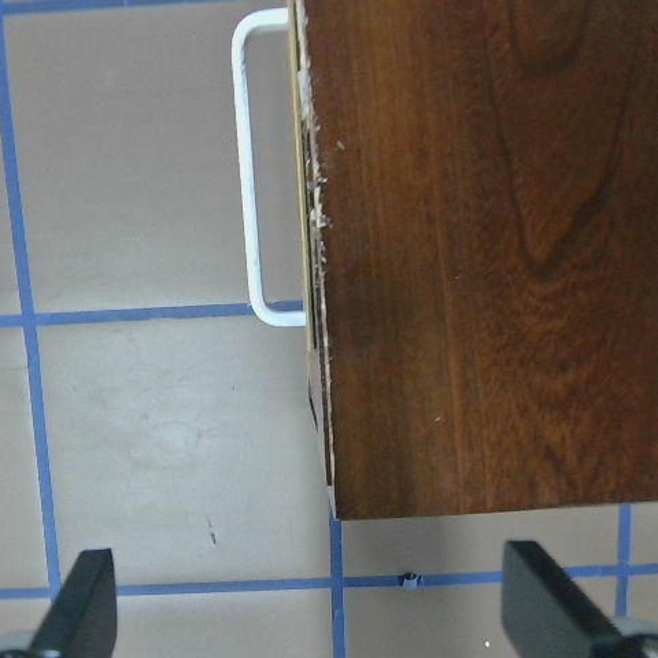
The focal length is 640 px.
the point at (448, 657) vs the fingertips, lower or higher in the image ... Lower.
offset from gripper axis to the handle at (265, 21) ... Left by 8 millimetres, up by 198 millimetres.
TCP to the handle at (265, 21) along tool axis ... 192 millimetres.
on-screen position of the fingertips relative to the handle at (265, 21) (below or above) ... Below.
